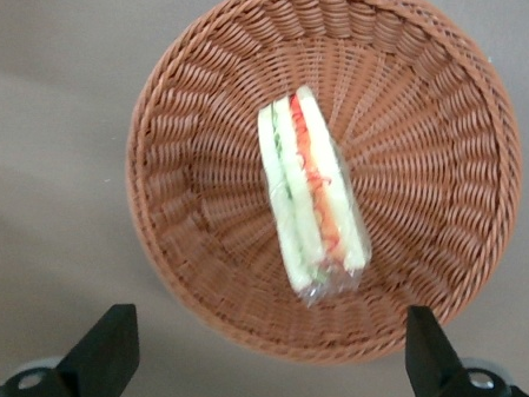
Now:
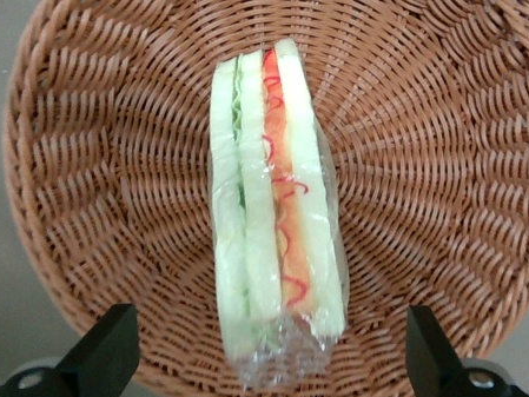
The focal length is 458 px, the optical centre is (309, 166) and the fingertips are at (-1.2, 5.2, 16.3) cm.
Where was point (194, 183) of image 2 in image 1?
[254, 196]
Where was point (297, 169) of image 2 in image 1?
[322, 170]
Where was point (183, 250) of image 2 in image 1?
[250, 247]
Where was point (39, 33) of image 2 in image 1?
[144, 109]
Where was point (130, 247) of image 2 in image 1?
[213, 250]
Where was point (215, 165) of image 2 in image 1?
[268, 176]
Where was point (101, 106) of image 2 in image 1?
[183, 151]
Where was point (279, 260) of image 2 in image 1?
[318, 227]
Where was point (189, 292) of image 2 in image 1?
[259, 279]
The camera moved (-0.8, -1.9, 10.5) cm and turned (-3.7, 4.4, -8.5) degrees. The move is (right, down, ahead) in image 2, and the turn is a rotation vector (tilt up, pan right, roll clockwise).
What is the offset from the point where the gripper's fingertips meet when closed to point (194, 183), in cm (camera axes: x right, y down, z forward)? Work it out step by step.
Same point in image 1: (254, 196)
Lens distortion: small
Without the rotation = (254, 196) rotated by (3.7, -4.4, 8.5) degrees = (216, 155)
Shift in y = 155 - 183 = -28 px
Pixels from centre = 155 - 166 = -11 px
Depth = (focal length · move down - pixels from centre · move ahead) / shift = (458 · (-1.9) - (-11) · 10.5) / (-28) = (-870.2 - (-115.5)) / (-28) = -754.7 / (-28) = 27.0 cm
Right of the camera = (x - centre x) · depth / focal length = (194 - 309) · 27.0 / 458 = -6.8 cm
Down from the camera = (y - centre y) · depth / focal length = (183 - 166) · 27.0 / 458 = 1.0 cm
From the fingertips = (right, down, depth) - fingertips = (-6.8, 1.0, 27.0) - (-1.2, 5.2, 16.3) = (-5.6, -4.2, 10.7) cm
Would the fingertips close on that exact spot? no
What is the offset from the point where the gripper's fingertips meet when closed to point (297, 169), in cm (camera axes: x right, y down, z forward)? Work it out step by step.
Same point in image 1: (322, 170)
Lens distortion: small
Without the rotation = (322, 170) rotated by (3.7, -4.4, 8.5) degrees = (288, 140)
Shift in y = 140 - 169 = -29 px
Pixels from centre = 140 - 166 = -26 px
Depth = (focal length · move down - pixels from centre · move ahead) / shift = (458 · (-1.9) - (-26) · 10.5) / (-29) = (-870.2 - (-273)) / (-29) = -597.2 / (-29) = 20.6 cm
Right of the camera = (x - centre x) · depth / focal length = (297 - 309) · 20.6 / 458 = -0.5 cm
Down from the camera = (y - centre y) · depth / focal length = (169 - 166) · 20.6 / 458 = 0.1 cm
From the fingertips = (right, down, depth) - fingertips = (-0.5, 0.1, 20.6) - (-1.2, 5.2, 16.3) = (0.7, -5.1, 4.3) cm
Would the fingertips close on that exact spot? no
